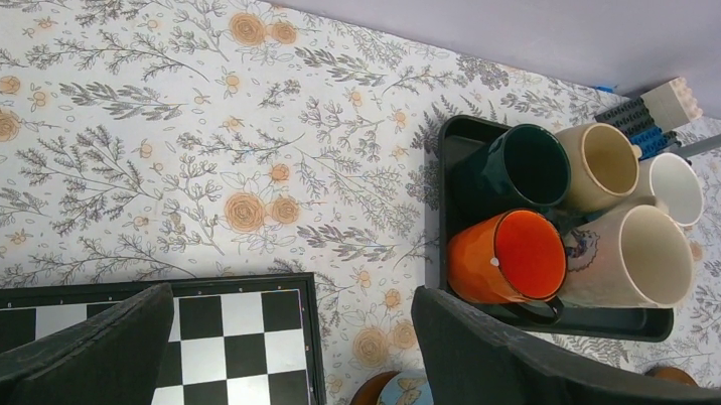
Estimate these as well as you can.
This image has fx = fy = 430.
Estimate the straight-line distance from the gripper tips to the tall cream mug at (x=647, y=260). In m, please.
about 0.428 metres
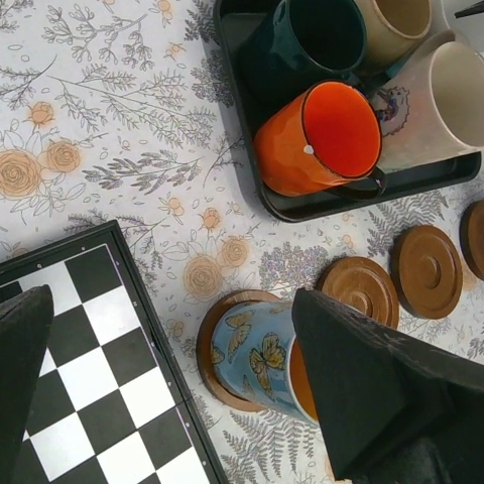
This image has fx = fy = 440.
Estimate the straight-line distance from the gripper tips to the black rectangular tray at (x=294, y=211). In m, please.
about 0.317 metres
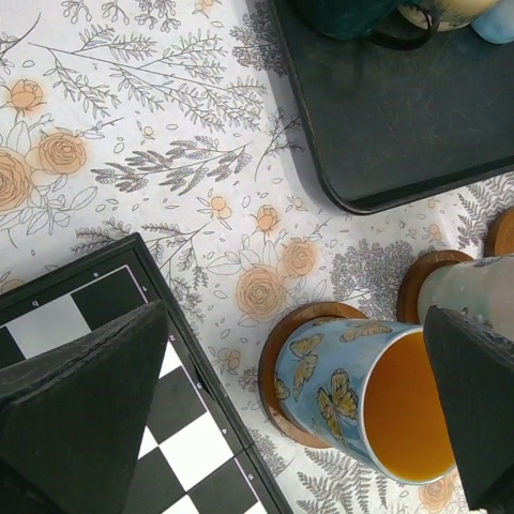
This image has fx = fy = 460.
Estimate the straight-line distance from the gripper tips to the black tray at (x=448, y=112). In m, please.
about 0.361 metres
